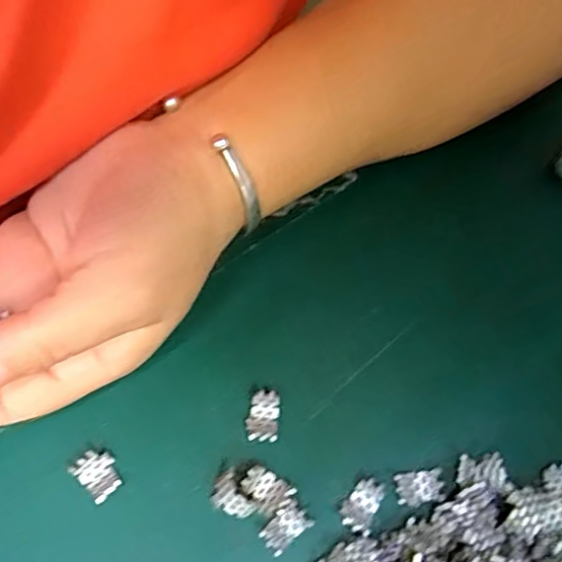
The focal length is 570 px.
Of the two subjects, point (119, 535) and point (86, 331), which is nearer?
point (86, 331)

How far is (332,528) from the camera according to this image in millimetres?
198

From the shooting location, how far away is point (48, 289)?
201 millimetres

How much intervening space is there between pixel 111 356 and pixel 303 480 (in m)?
0.08

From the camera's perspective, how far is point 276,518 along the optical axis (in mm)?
199

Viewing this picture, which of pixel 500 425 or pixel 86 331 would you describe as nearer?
pixel 86 331

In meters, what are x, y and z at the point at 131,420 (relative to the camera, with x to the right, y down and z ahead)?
(-0.055, 0.052, 0.211)

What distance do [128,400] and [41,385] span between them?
0.121 feet

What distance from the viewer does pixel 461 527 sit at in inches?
7.38

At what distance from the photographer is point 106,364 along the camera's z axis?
0.19 meters

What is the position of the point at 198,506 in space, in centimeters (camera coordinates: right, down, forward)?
(-2.9, 8.0, 20.2)

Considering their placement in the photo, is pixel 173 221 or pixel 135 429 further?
pixel 135 429

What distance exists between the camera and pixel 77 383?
0.19 metres

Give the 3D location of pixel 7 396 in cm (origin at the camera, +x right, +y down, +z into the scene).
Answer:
(-8.7, 3.7, 18.3)

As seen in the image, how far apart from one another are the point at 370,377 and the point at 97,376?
10.3cm

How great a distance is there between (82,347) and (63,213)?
0.06 meters

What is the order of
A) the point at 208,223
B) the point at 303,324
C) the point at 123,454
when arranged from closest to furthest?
the point at 208,223 → the point at 123,454 → the point at 303,324

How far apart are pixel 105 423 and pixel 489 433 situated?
0.15 m

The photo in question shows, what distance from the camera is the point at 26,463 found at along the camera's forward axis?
20.5cm

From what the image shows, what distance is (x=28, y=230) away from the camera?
0.21 meters

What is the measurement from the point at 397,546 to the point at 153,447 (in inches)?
3.65

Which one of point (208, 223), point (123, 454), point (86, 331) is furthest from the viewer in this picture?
point (123, 454)

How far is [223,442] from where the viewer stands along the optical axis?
0.688 feet
